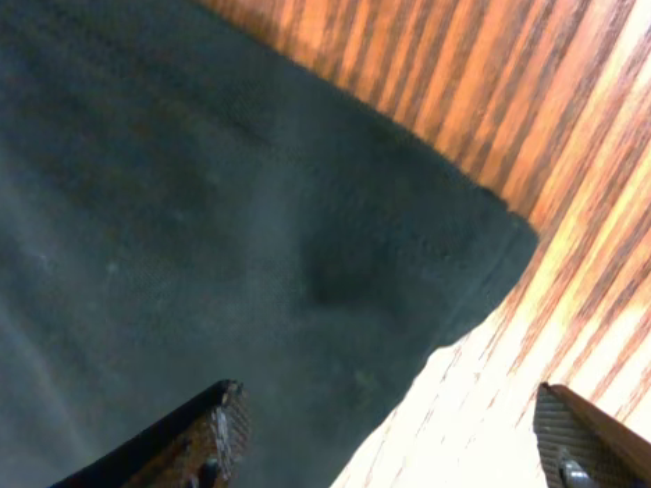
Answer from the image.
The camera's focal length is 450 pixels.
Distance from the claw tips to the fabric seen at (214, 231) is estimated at 56 millimeters.
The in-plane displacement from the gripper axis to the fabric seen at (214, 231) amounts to 41 millimeters left and 28 millimeters up.
